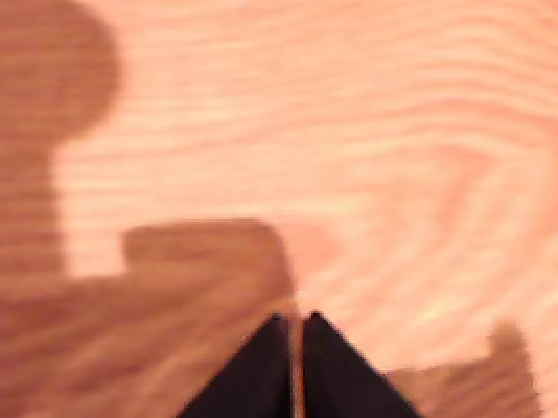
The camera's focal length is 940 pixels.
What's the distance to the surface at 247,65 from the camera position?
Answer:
18.6 centimeters.
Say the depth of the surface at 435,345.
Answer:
18.6 centimeters.
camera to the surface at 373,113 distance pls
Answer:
19.2 centimeters.
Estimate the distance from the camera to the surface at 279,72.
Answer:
18.8 centimeters.
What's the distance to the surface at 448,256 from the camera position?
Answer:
19.1 centimeters.
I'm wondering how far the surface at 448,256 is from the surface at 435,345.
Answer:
1.8 centimeters.
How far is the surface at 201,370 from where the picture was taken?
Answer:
17.1 centimeters.
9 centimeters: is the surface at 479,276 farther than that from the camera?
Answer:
Yes.
